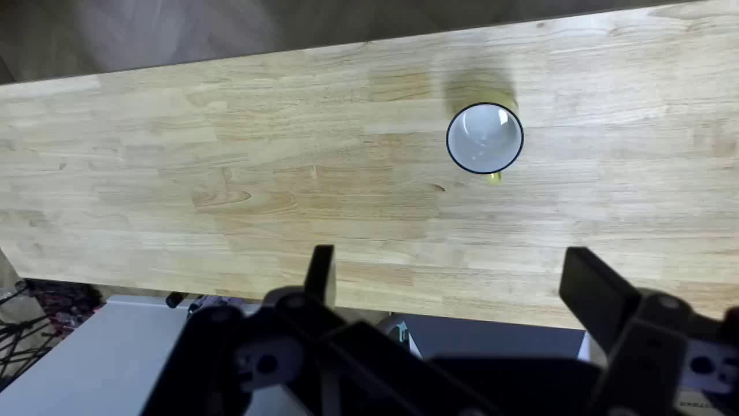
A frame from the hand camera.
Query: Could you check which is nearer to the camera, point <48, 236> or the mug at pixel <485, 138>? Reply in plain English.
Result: From the camera's viewpoint, the closer of point <48, 236> and the mug at pixel <485, 138> is the mug at pixel <485, 138>.
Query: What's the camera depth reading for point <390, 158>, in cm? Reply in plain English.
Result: In this image, the depth of point <390, 158> is roughly 69 cm.
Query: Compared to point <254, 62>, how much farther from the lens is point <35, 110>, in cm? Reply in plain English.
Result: With point <254, 62> set to zero depth, point <35, 110> sits at 19 cm.
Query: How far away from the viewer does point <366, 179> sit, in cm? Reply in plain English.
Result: Looking through the camera, point <366, 179> is about 72 cm away.
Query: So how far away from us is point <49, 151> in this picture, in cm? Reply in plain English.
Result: Relative to the camera, point <49, 151> sits at a depth of 91 cm.
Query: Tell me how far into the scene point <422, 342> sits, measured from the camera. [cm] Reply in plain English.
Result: The z-distance from the camera to point <422, 342> is 118 cm.
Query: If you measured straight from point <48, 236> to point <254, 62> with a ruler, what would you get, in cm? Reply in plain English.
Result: Straight-line distance, point <48, 236> to point <254, 62>: 80 cm.
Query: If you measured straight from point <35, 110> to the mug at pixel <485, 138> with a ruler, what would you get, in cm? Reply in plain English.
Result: The estimated distance from the mug at pixel <485, 138> to point <35, 110> is 89 cm.
